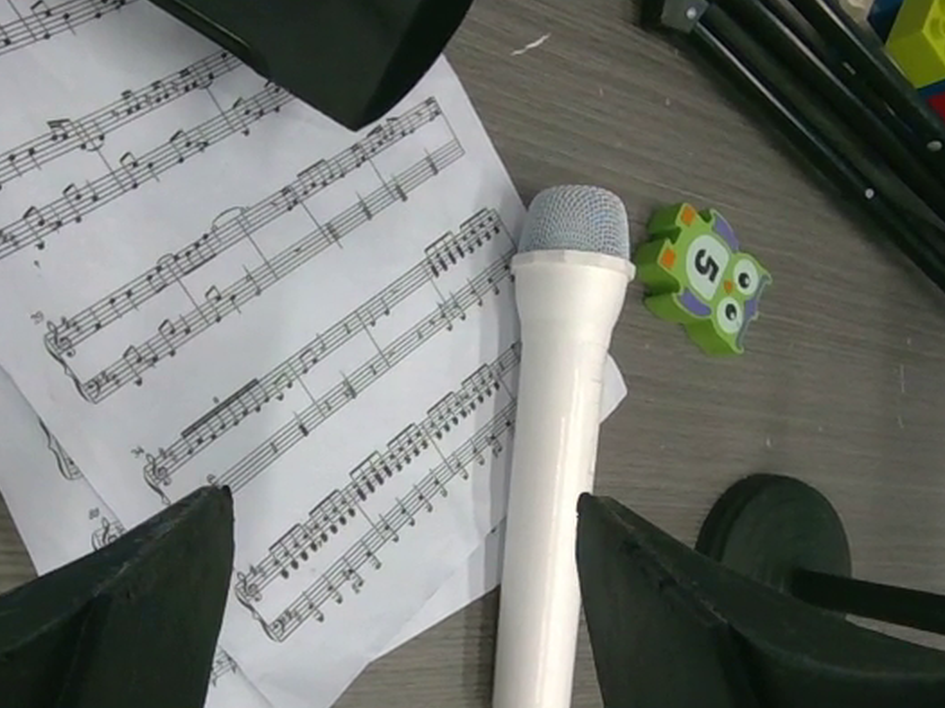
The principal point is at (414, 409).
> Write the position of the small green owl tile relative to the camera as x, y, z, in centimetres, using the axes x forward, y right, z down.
[36.2, 13.5, -6.1]
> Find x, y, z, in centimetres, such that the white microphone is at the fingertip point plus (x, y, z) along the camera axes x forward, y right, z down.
[14.4, 6.2, -7.1]
